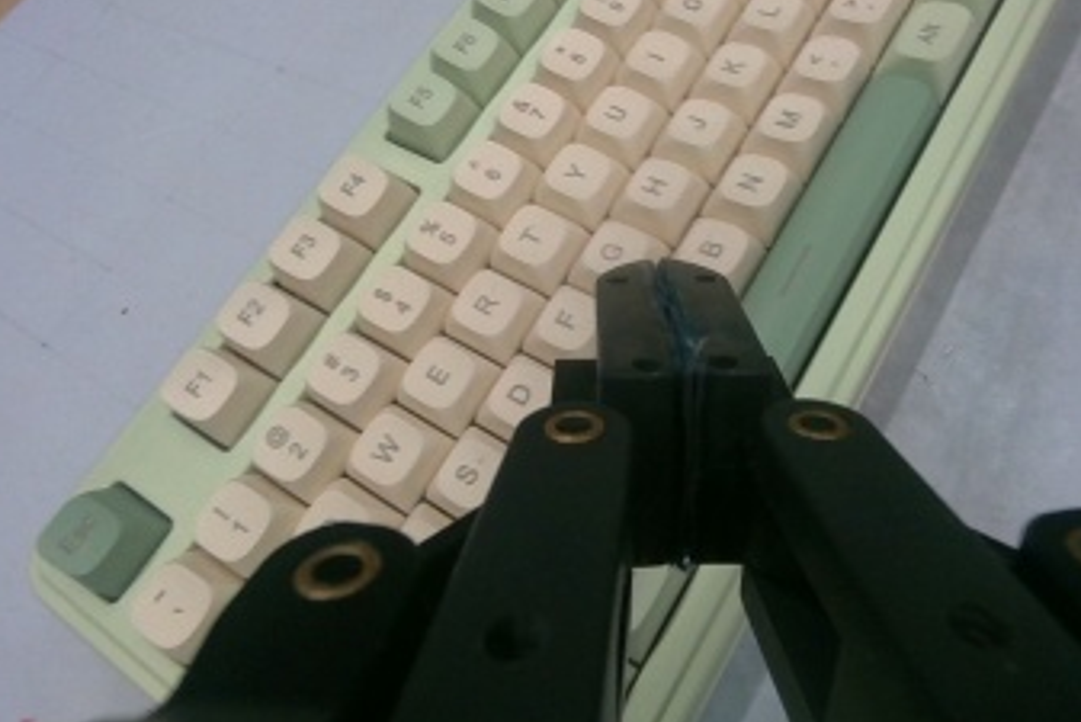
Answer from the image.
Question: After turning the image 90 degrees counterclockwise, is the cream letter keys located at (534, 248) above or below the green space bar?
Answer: below

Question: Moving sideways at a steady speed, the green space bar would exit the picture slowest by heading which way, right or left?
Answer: left

